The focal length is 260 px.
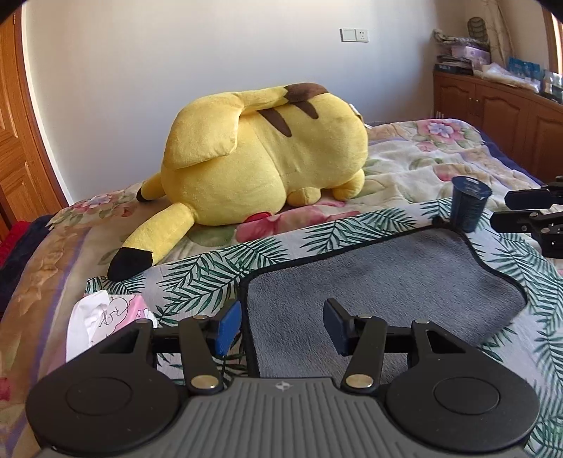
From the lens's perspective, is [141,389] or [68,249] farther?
[68,249]

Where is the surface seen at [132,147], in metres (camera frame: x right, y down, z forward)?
(-0.857, -0.547, 1.237)

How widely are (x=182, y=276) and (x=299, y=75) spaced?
131.8 cm

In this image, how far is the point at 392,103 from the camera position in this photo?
4.531 feet

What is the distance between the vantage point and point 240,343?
0.24 meters

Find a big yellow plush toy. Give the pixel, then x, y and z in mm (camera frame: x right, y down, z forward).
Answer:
(260, 162), at (-37, -132, 411)

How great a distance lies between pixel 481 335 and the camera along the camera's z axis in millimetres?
184

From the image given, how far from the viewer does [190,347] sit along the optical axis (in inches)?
3.01

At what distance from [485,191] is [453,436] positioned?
38.3cm

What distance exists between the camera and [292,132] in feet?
1.36

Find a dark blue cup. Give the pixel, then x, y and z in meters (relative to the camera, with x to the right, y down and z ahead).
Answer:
(470, 203), at (0.261, -0.058, 0.297)

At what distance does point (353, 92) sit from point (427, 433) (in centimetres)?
162.0

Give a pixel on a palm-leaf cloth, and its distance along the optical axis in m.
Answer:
(197, 278), 0.324 m

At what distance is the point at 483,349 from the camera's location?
0.605 feet

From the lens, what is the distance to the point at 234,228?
42.9cm

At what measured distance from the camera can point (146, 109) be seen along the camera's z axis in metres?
1.13

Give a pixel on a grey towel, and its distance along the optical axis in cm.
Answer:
(384, 282), 26.8 cm

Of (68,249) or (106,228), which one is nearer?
(68,249)

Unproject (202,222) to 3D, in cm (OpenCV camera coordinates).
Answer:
(-13.4, -3.5, 41.7)

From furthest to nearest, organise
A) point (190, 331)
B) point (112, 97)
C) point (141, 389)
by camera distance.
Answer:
point (112, 97)
point (190, 331)
point (141, 389)

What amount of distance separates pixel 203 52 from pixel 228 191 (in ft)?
3.75
